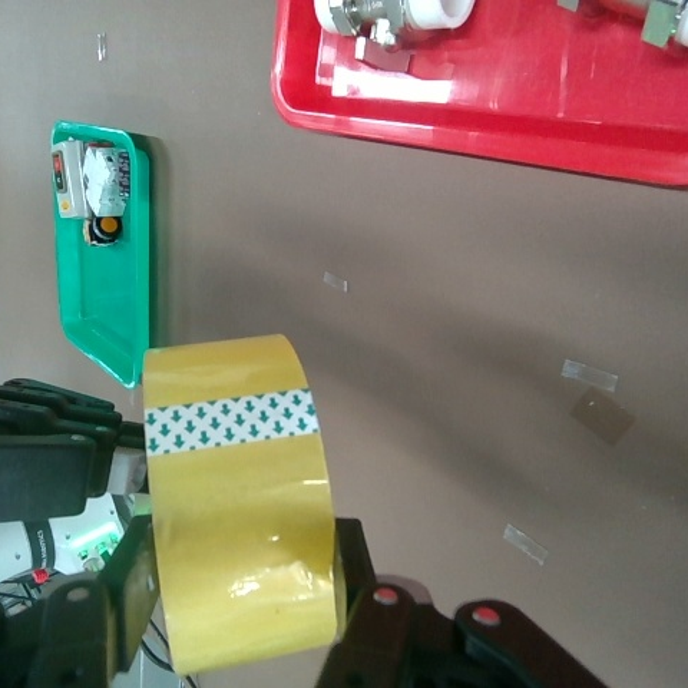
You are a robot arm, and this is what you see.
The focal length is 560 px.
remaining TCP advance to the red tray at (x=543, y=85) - 170 millimetres
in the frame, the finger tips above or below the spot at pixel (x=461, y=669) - above
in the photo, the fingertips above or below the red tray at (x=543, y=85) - below
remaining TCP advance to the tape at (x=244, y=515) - 7 millimetres
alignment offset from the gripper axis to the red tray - 158 millimetres right; 189 millimetres up
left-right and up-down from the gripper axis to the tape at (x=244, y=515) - 2 millimetres left; 7 millimetres up
